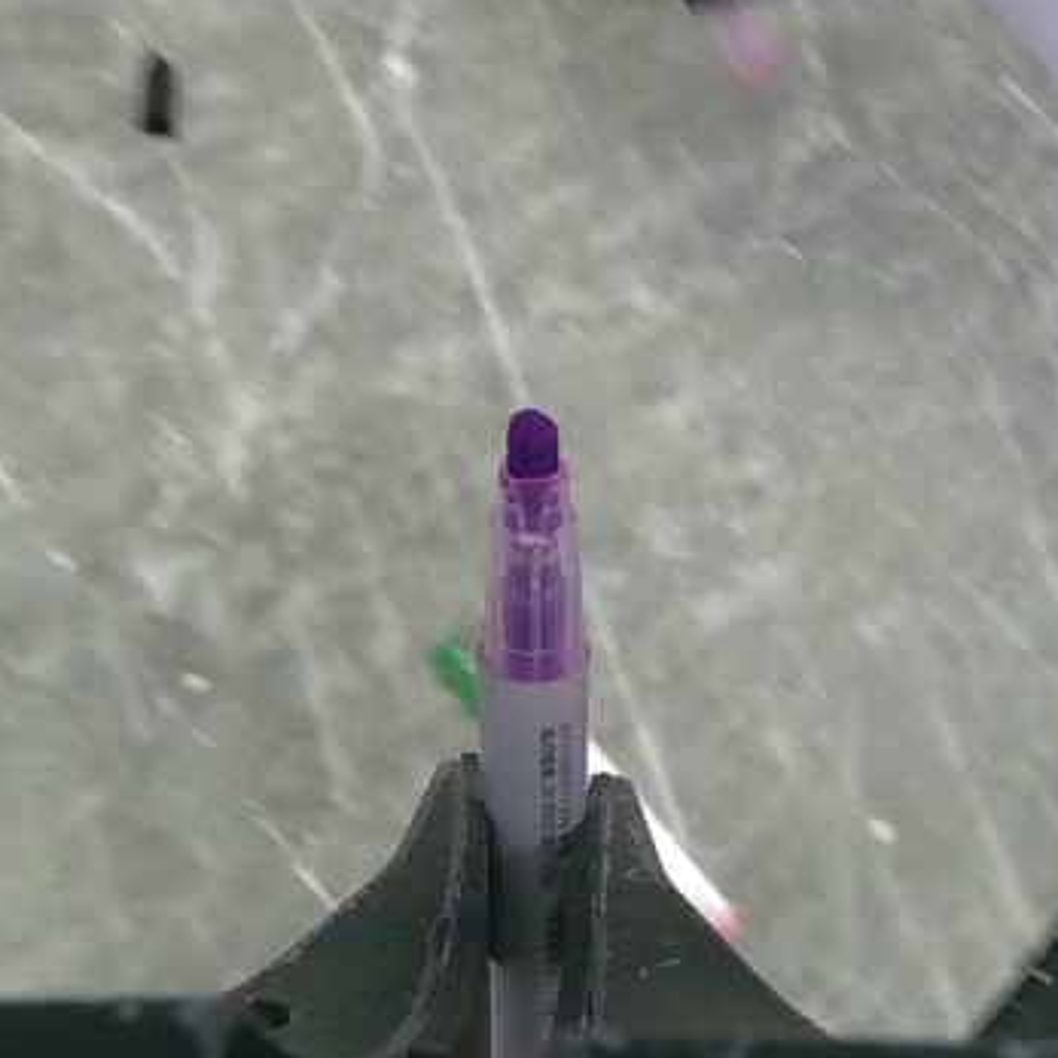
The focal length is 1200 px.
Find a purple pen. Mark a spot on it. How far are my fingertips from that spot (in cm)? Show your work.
Where the fingertips would meet: pixel (555, 799), depth ≈ 14.9 cm
Purple pen: pixel (535, 657), depth ≈ 11.4 cm
Ahead = object depth − fingertip depth = 11.4 − 14.9 = -3.5 cm
Right of the fingertips ≈ -0.1 cm
Down from the fingertips ≈ -1.8 cm
Total distance = √(ahead² + right² + down²) = √((-3.5)² + (-0.1)² + (-1.8)²) = 3.9 cm
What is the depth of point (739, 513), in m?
0.468
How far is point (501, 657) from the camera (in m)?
0.115
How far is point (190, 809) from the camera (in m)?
0.352
